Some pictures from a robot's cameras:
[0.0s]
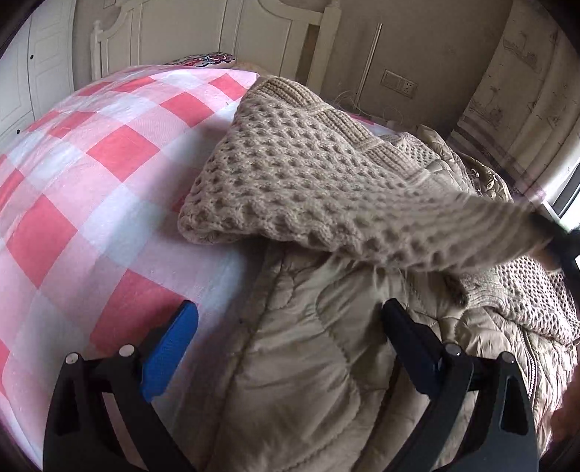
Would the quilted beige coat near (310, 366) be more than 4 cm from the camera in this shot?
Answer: yep
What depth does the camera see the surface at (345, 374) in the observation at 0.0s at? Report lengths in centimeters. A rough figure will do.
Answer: 9 cm
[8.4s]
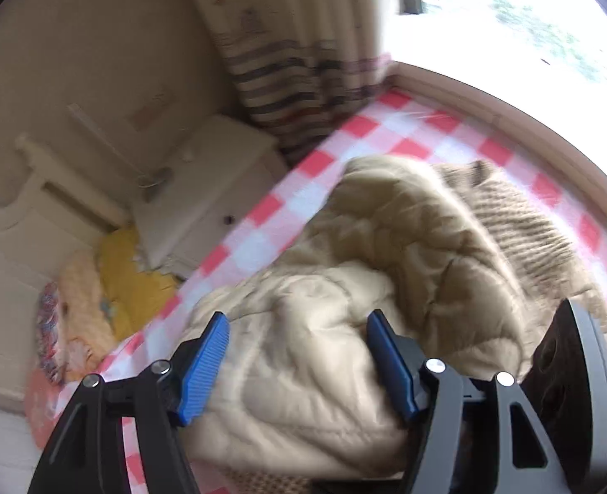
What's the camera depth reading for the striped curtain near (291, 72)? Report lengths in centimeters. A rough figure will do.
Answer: 61 cm
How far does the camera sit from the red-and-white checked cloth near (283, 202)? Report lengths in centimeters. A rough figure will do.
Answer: 38 cm
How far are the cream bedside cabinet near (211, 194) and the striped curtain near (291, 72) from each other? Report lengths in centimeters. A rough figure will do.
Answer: 41 cm
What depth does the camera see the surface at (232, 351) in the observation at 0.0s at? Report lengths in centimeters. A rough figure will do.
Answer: 9 cm
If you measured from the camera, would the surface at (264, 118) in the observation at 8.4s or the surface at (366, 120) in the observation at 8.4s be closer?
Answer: the surface at (366, 120) in the observation at 8.4s
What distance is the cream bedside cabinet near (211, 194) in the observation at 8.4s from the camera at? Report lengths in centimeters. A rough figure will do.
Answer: 66 cm
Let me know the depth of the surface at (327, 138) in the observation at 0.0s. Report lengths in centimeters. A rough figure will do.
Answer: 15 cm
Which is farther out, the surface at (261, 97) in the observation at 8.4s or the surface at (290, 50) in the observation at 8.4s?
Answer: the surface at (261, 97) in the observation at 8.4s
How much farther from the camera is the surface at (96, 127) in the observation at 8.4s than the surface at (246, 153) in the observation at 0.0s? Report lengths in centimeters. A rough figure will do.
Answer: 44 cm
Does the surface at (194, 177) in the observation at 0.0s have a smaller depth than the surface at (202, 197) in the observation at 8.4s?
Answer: yep
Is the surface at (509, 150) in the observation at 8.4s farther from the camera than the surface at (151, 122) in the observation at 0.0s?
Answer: yep
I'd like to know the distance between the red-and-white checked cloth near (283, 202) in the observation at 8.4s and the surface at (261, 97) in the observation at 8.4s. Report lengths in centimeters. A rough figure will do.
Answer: 48 cm
